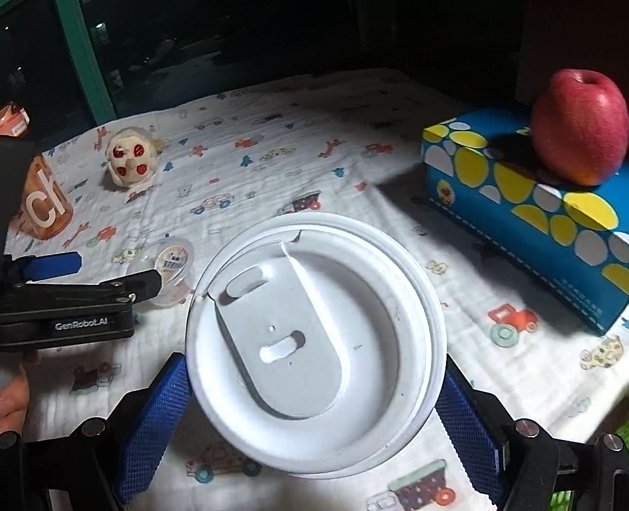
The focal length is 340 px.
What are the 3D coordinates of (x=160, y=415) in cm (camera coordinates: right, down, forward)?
(-4.6, 4.8, 8.6)

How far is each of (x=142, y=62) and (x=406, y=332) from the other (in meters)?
0.696

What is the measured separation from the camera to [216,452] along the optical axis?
0.605ft

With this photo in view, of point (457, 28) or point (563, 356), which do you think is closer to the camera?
point (563, 356)

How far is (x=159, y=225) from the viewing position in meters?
0.373

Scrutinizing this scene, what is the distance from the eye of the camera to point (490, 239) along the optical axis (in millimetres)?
275

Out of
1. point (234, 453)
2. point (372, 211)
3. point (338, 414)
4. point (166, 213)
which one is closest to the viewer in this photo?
point (338, 414)

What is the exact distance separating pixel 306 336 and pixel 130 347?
226mm

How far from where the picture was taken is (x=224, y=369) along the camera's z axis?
0.330 feet

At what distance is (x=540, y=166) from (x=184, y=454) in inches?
12.97

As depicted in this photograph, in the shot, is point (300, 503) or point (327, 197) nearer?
point (300, 503)

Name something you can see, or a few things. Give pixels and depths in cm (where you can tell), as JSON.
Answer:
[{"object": "jelly cup", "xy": [174, 261]}, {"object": "white lidded cup", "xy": [315, 343], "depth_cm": 9.5}]

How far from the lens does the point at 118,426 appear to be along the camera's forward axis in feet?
0.231

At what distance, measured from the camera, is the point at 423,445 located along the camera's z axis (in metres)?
0.170

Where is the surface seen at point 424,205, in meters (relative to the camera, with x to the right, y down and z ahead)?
(0.112, -0.051, 0.332)

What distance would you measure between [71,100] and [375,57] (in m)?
0.679

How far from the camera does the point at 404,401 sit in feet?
0.277

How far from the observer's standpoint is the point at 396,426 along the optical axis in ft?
0.271
